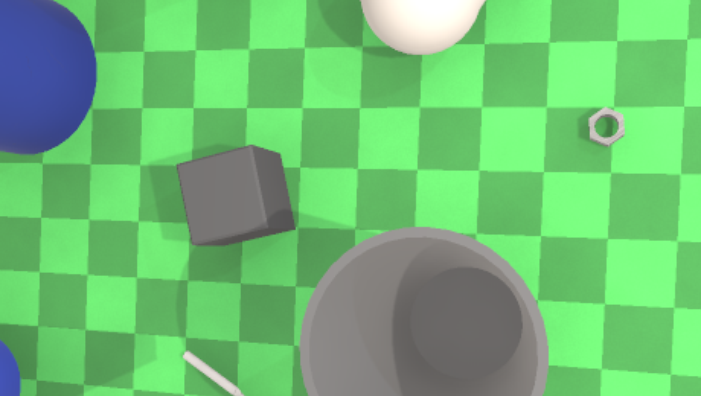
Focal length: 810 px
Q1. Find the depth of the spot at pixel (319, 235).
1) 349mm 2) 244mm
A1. 1)

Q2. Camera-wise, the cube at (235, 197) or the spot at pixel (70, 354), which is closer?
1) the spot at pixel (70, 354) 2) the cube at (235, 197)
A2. 2)

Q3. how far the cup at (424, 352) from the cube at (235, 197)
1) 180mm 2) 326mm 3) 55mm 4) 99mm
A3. 4)

